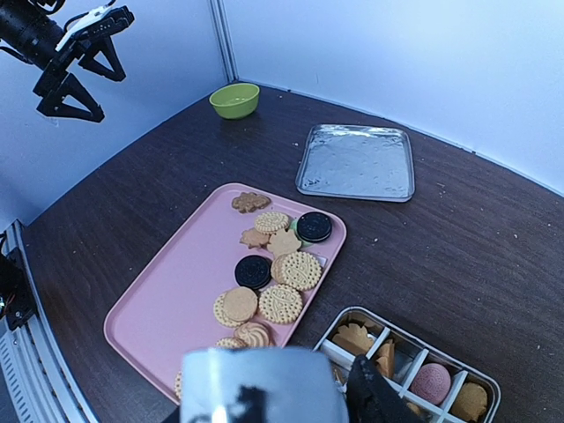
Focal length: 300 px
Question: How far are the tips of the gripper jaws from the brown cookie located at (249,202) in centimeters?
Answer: 36 centimetres

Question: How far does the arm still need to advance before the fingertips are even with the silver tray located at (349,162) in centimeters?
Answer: 42 centimetres

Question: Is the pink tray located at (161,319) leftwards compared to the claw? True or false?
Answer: True

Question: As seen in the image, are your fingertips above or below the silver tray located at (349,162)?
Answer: Below

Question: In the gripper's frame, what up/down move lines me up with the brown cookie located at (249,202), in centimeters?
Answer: Down: 8 centimetres

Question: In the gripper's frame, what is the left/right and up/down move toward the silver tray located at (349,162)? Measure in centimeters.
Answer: Right: 10 centimetres, down: 4 centimetres

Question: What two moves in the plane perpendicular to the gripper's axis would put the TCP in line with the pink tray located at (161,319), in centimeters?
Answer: Left: 16 centimetres, down: 17 centimetres

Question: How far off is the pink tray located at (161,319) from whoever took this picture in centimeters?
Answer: 34 centimetres

